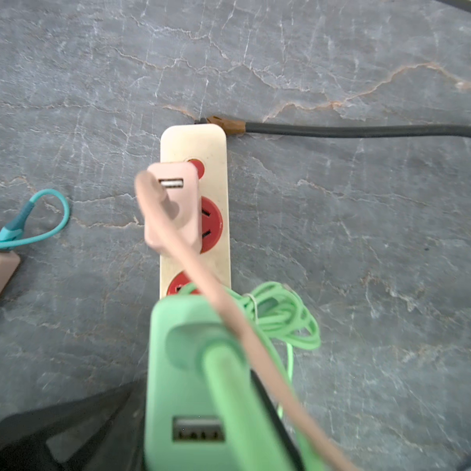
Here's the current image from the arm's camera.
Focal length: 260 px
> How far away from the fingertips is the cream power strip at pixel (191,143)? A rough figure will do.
It measures 6 in.
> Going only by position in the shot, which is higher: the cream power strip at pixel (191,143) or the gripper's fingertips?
In the shot, the cream power strip at pixel (191,143) appears higher than the gripper's fingertips.
